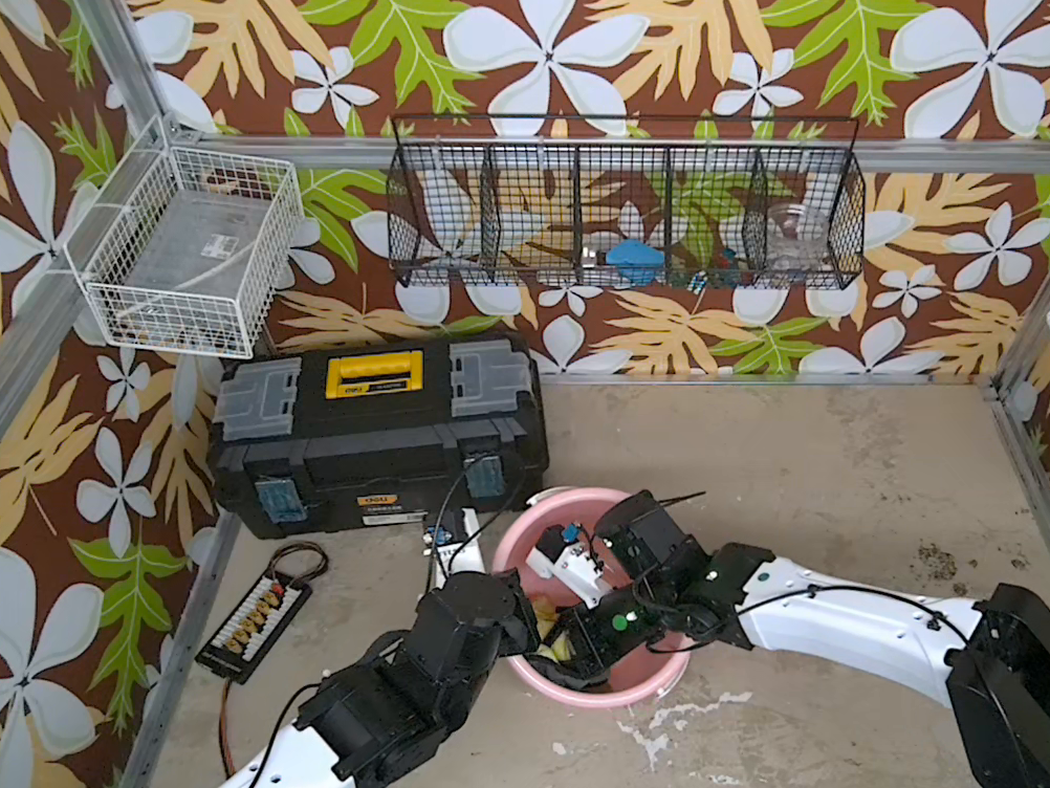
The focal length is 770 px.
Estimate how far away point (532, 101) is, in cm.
91.6
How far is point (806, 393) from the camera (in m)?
1.23
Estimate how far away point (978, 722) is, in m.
0.47
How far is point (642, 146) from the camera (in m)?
0.94
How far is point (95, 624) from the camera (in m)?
0.83
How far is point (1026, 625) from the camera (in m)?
0.49
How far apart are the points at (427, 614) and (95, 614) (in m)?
0.51
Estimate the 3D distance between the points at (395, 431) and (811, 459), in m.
0.60
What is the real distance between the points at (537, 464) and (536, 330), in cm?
29.1
